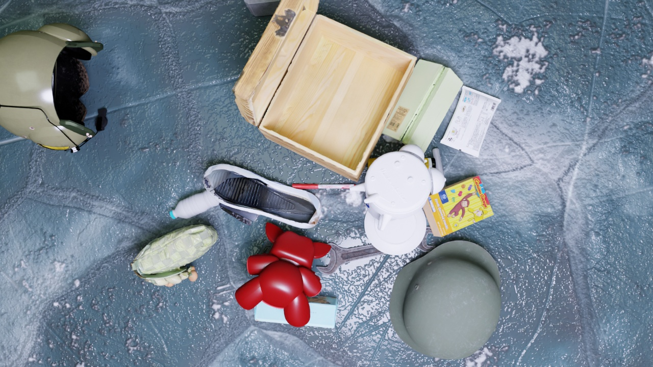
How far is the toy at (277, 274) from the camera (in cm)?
96.0
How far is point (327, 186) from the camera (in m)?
1.036
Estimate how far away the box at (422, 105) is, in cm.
102.3
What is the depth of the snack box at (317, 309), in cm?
101.0
